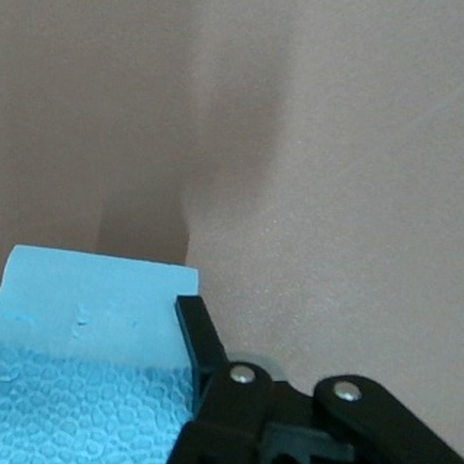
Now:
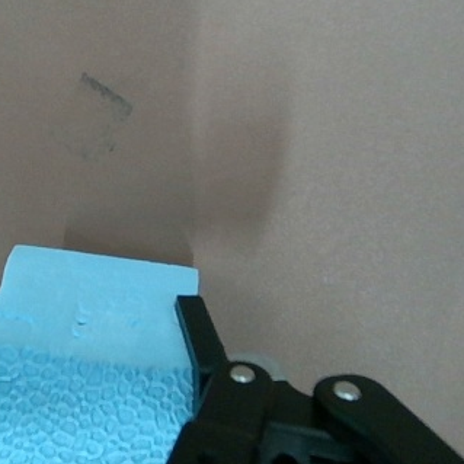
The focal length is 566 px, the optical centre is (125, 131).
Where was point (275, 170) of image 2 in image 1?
[109, 216]
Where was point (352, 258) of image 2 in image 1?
hidden
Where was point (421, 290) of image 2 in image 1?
[235, 328]
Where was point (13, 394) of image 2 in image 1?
moved
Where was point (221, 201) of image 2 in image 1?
[62, 242]
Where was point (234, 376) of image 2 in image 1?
on the gripper
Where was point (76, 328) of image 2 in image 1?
moved
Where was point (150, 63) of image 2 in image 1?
[0, 114]
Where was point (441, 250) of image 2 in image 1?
[254, 294]
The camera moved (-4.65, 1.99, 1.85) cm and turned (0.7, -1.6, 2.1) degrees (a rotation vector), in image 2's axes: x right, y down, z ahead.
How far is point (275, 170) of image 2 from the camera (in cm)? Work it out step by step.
In image 1: (109, 216)
Lens distortion: small
Corrected for the turn = (109, 216) rotated by (-0.7, 1.6, -2.1) degrees = (128, 223)
Disparity in x = 128 - 275 = -147 px
Pixels from centre = 128 - 125 = 3 px
Depth = (focal length · move right - pixels from centre · move ahead) / disparity = (566 · (-4.65) - 3 · 1.85) / (-147) = (-2631.9 - 5.55) / (-147) = -2637.45 / (-147) = 17.9 cm
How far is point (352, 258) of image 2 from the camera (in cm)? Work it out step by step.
In image 1: hidden, so can't triangulate
Depth ≈ 17.9 cm
